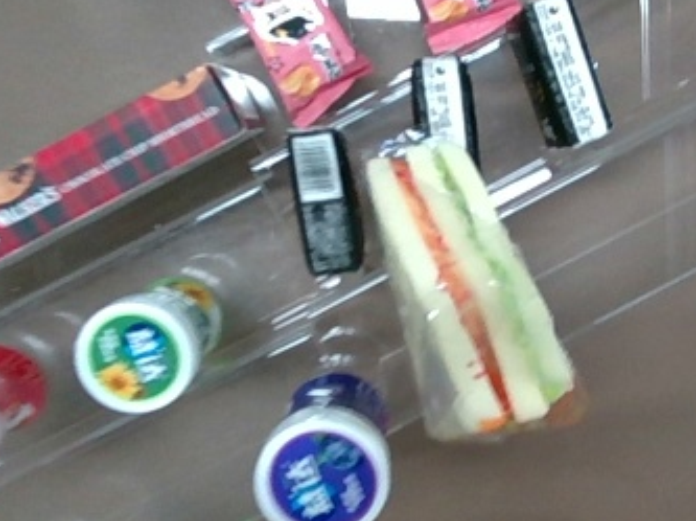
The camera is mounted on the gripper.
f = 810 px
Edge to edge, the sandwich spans 5.8 cm.
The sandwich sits 31.7 cm from the camera.
